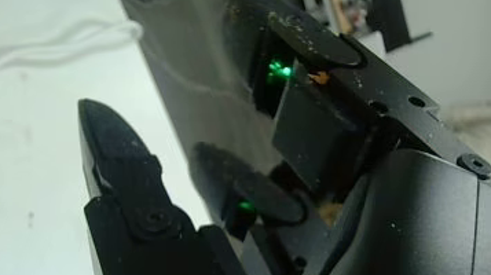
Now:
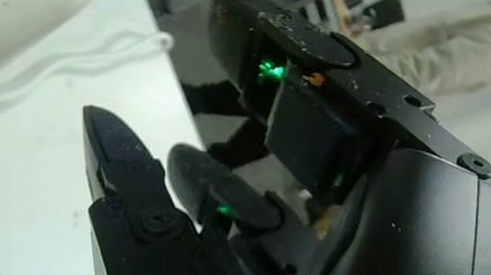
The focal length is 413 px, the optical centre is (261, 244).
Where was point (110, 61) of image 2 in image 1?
[72, 51]
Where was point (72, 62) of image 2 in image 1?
[27, 53]
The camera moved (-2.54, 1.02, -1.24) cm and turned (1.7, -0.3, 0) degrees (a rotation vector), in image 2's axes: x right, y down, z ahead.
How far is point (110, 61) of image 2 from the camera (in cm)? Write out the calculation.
Same point in image 1: (72, 51)
Lens distortion: small
Corrected for the turn = (72, 51) rotated by (-1.7, 0.3, 0) degrees = (77, 66)
Shift in x = 77 - 110 = -33 px
Pixels from centre = 77 - 261 = -184 px
Depth = (focal length · move right - pixels from centre · move ahead) / shift = (413 · (-2.54) - (-184) · (-1.24)) / (-33) = (-1049.02 - 228.16) / (-33) = -1277.18 / (-33) = 38.7 cm
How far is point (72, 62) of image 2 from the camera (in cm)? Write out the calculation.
Same point in image 1: (27, 53)
Lens distortion: small
Corrected for the turn = (27, 53) rotated by (-1.7, 0.3, 0) degrees = (33, 68)
Shift in x = 33 - 72 = -39 px
Pixels from centre = 33 - 261 = -228 px
Depth = (focal length · move right - pixels from centre · move ahead) / shift = (413 · (-2.54) - (-228) · (-1.24)) / (-39) = (-1049.02 - 282.72) / (-39) = -1331.74 / (-39) = 34.1 cm
